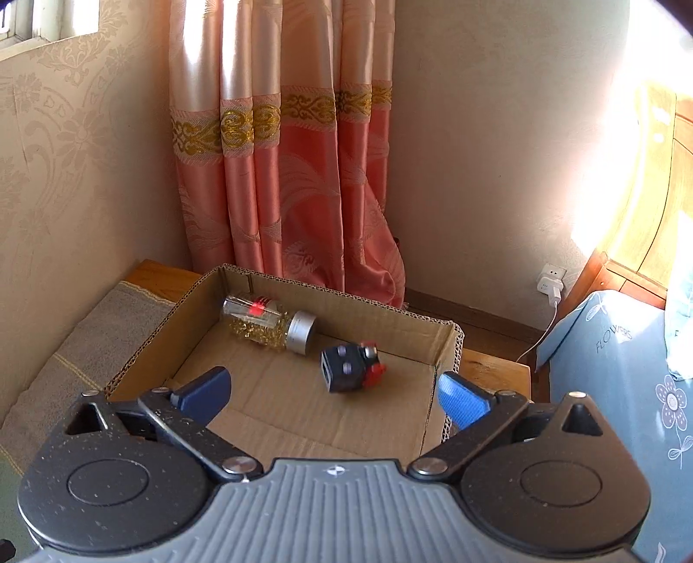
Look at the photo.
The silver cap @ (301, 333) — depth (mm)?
approx. 300mm
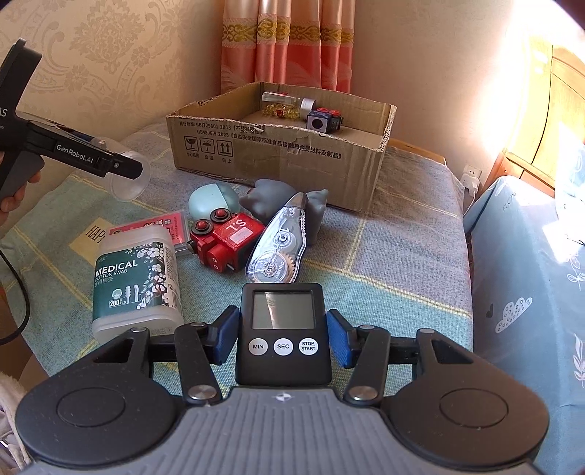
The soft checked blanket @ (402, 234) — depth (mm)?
approx. 267mm
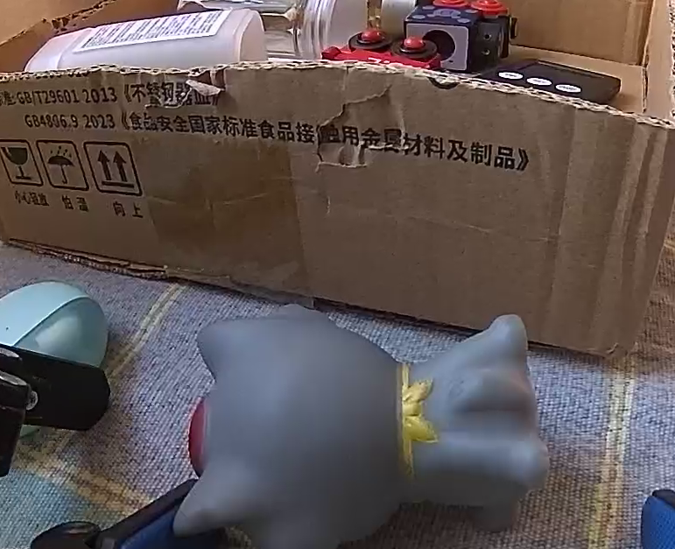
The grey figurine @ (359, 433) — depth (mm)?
approx. 122mm
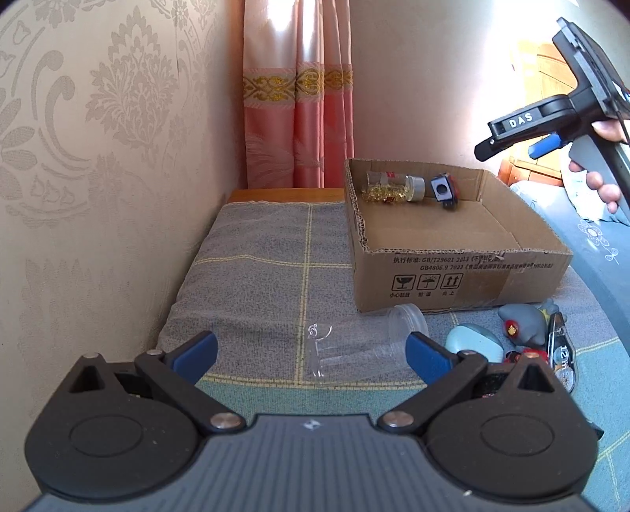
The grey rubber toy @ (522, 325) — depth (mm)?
approx. 217mm
